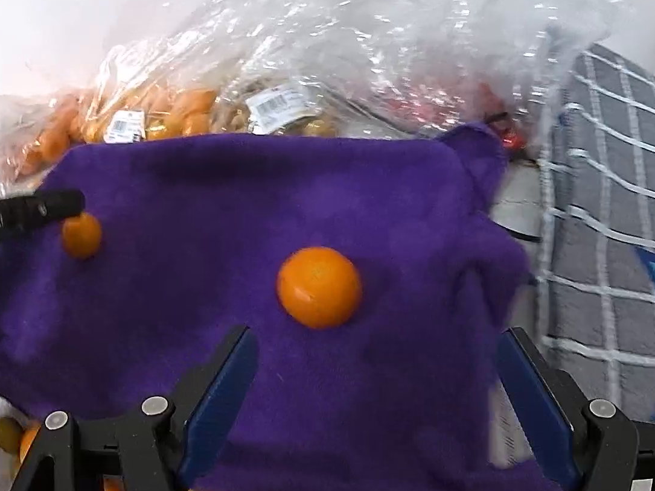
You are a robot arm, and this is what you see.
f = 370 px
How much is the width of the round orange at 317,284, in inches? Reply in plain English.
Something like 1.6 in.
Say how far the round orange at 317,284 is from the purple towel at 364,423. I need it in inches. Reply in plain English.
About 2.6 in.
